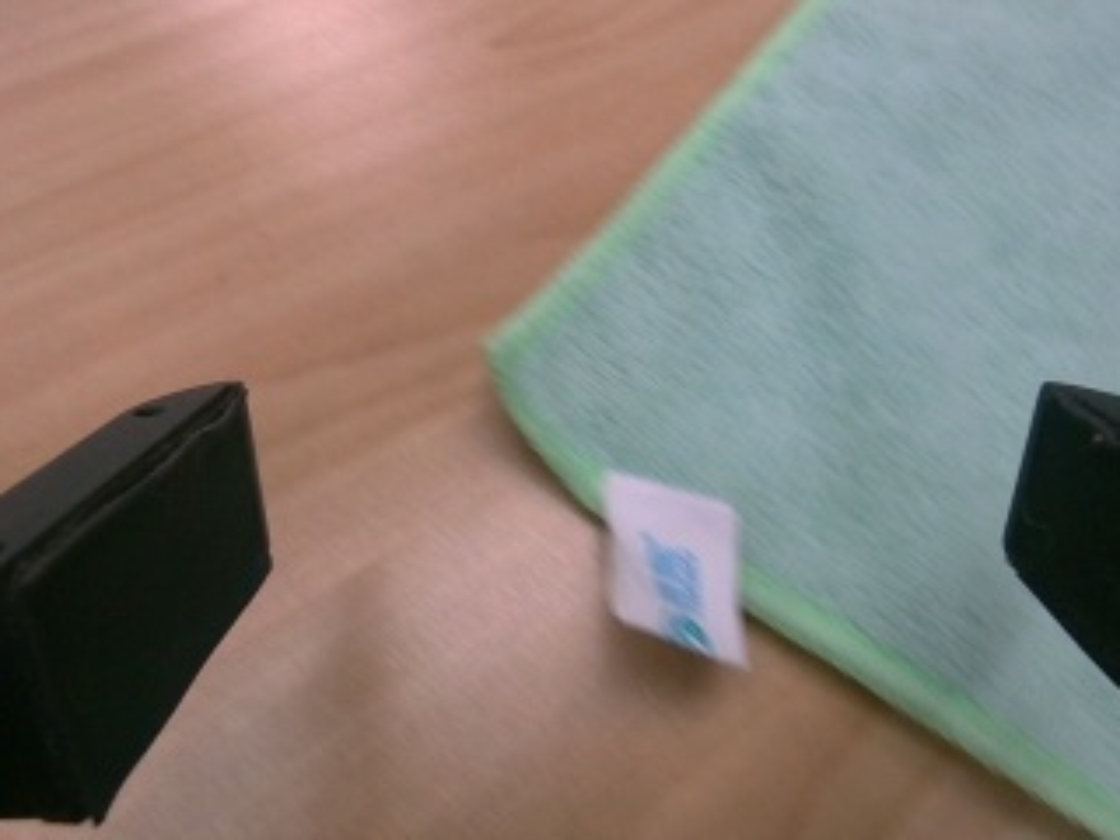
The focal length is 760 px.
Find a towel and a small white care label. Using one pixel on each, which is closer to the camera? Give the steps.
Towel: at (988, 201), depth ≈ 16.5 cm
Small white care label: at (673, 530), depth ≈ 12.2 cm
Comparison: 12.2 < 16.5
Answer: small white care label
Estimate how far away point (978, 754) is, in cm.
11.5
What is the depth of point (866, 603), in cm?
12.5
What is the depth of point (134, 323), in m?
0.144
